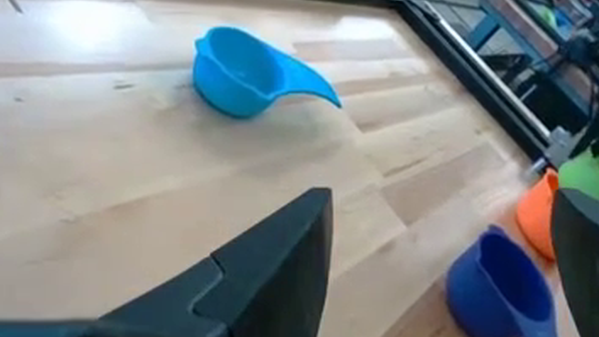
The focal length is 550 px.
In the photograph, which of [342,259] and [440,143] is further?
[440,143]

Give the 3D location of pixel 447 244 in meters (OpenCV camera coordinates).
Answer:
(0.123, 0.064, 0.449)

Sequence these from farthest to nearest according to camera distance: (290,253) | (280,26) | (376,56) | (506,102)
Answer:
(506,102) → (376,56) → (280,26) → (290,253)

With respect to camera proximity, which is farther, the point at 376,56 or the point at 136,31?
the point at 376,56

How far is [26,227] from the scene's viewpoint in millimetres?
263

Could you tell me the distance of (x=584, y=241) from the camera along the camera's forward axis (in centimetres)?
8.6

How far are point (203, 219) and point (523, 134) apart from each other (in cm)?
55.9

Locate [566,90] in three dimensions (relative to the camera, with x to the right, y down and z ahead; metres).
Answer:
(0.865, -0.250, 1.657)

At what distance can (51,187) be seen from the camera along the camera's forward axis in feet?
0.930

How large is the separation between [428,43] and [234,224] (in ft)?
1.833

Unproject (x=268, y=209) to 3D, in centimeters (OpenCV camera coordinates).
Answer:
(-1.8, 2.5, 35.7)

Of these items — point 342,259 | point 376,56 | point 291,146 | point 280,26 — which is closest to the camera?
point 342,259

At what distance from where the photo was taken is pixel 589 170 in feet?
1.622

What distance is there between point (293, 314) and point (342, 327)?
25.3 centimetres

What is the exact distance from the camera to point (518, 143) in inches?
29.00

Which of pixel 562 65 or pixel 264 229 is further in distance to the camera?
pixel 562 65

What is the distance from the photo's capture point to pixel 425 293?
389 mm

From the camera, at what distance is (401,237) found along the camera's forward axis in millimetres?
420

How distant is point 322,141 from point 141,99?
0.146m

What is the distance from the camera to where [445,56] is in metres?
0.782

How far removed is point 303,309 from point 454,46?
799 millimetres

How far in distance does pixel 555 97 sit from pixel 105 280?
5.972ft

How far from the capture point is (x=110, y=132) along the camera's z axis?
0.327 metres
